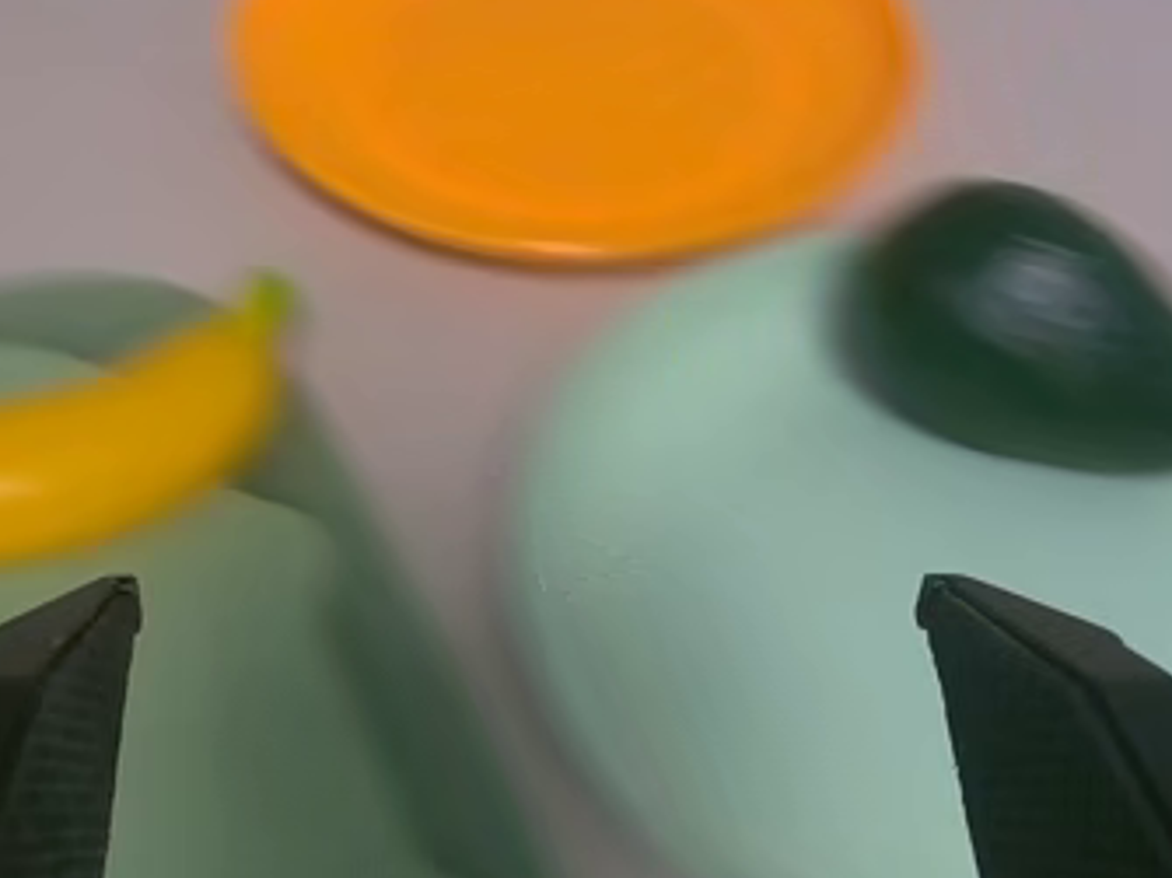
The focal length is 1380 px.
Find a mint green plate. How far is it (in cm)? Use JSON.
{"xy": [732, 526], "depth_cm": 30.5}
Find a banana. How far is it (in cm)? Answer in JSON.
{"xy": [40, 473], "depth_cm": 29.3}
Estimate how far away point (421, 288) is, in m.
0.350
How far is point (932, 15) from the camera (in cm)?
42.7
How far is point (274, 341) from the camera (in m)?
0.324
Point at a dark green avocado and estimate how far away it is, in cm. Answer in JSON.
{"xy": [1005, 320], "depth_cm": 29.7}
